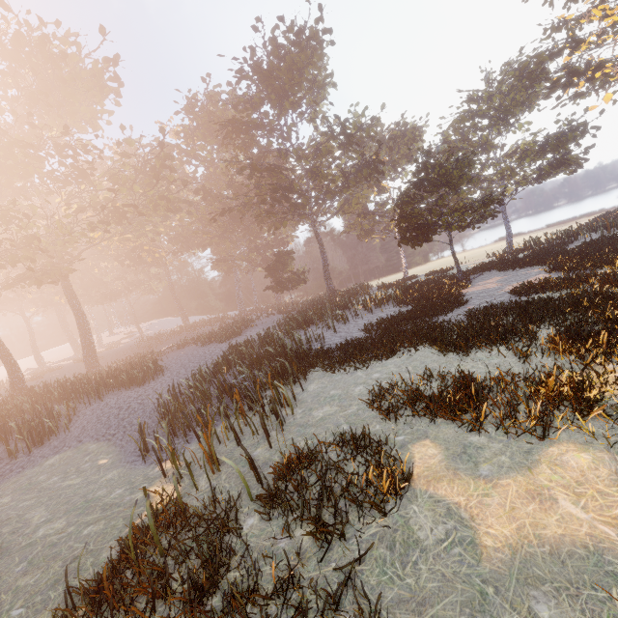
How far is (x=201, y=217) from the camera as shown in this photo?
47.3m

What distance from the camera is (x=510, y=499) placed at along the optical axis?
4211mm

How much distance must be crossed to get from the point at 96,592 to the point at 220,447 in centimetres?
413

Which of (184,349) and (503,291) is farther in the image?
(184,349)

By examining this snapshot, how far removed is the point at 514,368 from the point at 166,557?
8.32m

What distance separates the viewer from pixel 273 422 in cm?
908

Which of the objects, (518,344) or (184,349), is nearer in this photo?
(518,344)

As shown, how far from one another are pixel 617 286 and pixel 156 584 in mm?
15516

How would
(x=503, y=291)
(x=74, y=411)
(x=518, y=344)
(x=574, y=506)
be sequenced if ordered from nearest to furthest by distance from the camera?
(x=574, y=506) → (x=518, y=344) → (x=503, y=291) → (x=74, y=411)

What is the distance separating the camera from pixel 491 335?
9.71 m

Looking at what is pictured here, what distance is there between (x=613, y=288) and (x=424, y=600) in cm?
1175

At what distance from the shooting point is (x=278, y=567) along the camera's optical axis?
4.31m

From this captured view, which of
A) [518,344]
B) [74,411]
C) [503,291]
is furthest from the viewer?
[74,411]

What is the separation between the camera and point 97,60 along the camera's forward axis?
34.2 m

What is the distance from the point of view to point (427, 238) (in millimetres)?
20406

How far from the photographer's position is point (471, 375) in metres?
7.46

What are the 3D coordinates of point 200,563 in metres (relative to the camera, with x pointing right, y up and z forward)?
(-1.56, -3.64, 4.43)

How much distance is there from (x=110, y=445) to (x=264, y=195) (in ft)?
79.8

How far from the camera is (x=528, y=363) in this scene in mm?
7574

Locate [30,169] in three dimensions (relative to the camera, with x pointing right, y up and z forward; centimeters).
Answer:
(-2189, 1096, 2428)

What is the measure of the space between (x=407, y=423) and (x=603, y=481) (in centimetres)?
323

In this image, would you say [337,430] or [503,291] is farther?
[503,291]

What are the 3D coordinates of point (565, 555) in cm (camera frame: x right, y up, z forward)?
(279, -268, 336)
